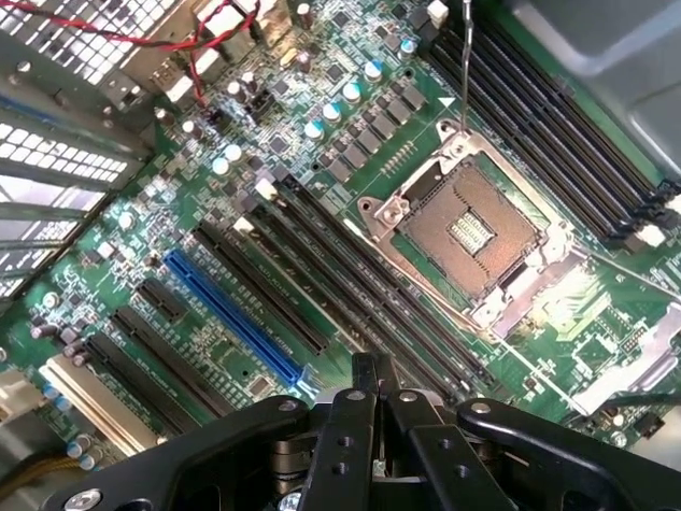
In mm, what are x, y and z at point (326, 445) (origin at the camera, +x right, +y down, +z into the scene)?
(-3, 40, 87)

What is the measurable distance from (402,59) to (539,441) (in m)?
0.18

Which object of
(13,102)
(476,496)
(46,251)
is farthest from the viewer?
(46,251)

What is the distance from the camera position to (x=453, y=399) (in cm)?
21.5

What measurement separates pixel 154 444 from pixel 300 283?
11.2 centimetres

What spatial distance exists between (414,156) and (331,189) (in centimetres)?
4.5

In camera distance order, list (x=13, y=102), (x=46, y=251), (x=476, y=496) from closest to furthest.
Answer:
(x=476, y=496) < (x=13, y=102) < (x=46, y=251)

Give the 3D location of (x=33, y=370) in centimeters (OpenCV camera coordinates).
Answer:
(-16.3, 6.1, 22.2)

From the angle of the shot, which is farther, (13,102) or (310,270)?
(310,270)

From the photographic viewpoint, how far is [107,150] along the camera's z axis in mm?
181

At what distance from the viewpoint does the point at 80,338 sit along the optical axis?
221 millimetres

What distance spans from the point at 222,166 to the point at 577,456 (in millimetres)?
184

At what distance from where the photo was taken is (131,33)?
0.559 ft

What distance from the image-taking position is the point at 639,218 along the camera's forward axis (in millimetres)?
205

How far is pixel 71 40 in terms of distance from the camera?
0.15 m

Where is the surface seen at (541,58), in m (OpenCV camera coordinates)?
(0.101, -0.099, 0.213)

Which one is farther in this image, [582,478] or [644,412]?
[644,412]

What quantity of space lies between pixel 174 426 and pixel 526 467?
0.18 metres

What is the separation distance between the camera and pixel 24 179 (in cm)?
15.6

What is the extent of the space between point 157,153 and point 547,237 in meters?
0.20

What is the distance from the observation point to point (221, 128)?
21.4cm

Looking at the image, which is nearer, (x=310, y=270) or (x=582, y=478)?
(x=582, y=478)

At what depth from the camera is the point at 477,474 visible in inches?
3.01
